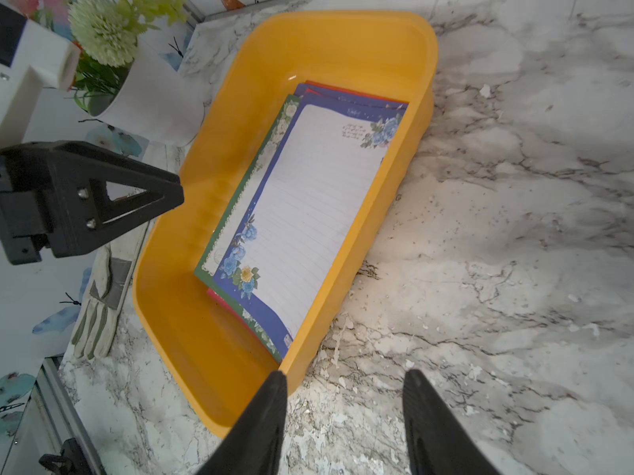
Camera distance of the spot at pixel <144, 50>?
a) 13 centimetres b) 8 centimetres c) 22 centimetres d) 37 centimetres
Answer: d
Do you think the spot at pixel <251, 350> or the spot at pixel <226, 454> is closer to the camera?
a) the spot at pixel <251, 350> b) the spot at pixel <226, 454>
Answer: b
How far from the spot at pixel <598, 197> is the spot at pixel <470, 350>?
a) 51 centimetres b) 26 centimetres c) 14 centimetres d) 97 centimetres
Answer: c
